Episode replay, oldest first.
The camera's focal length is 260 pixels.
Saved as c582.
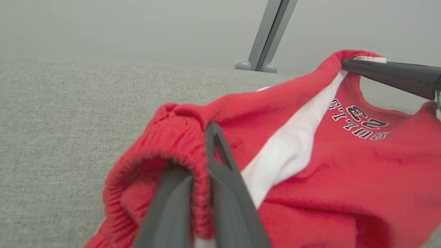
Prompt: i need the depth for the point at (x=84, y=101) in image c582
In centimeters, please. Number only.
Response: 21.0

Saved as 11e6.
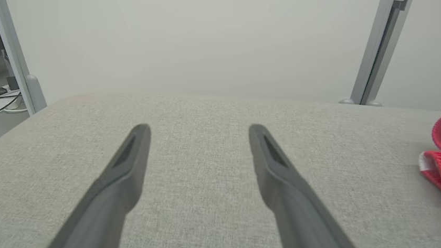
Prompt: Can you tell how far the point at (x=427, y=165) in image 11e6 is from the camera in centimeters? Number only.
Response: 26.7

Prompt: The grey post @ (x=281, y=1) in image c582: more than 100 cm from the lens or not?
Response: No.

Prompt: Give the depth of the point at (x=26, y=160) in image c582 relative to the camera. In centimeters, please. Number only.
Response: 15.3

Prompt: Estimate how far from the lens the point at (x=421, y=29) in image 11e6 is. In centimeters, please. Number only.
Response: 60.1

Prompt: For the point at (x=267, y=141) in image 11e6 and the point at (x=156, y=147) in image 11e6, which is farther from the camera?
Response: point at (x=156, y=147) in image 11e6

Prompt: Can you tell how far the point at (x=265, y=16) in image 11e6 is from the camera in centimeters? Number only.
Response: 62.9

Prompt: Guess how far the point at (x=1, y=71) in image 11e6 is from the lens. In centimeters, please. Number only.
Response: 143.4

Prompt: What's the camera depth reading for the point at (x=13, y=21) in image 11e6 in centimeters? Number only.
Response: 73.2

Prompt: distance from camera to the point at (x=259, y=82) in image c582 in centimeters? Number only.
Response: 31.4

